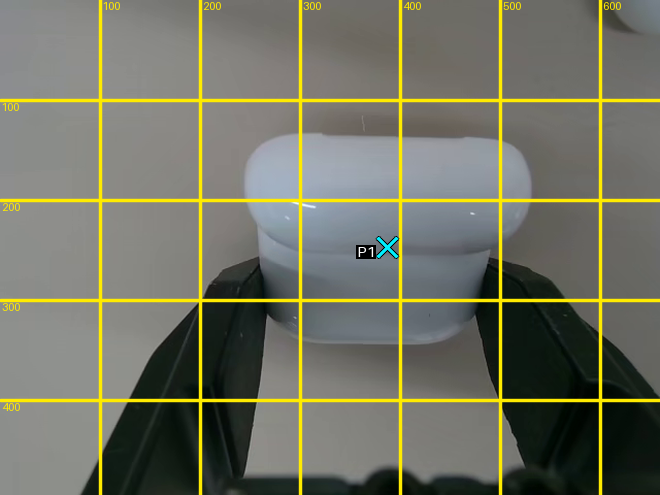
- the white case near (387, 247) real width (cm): 4.7
